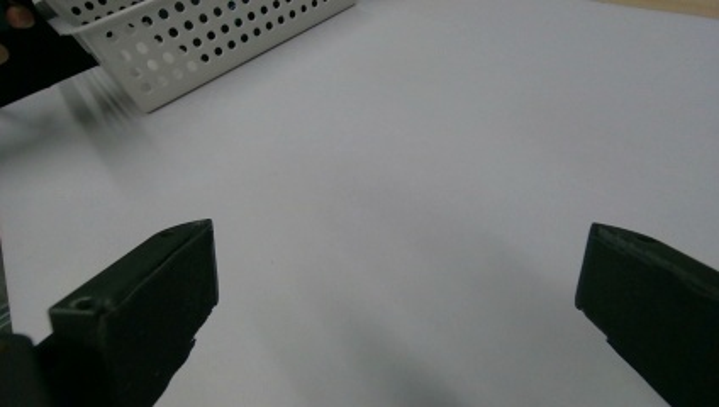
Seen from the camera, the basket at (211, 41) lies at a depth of 14 inches.
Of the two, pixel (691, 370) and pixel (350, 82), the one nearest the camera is pixel (691, 370).
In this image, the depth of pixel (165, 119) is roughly 13 inches.
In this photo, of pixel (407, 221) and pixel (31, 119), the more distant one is pixel (31, 119).
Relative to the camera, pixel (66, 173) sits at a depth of 12 inches.
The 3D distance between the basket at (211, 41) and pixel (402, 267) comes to 11 inches.
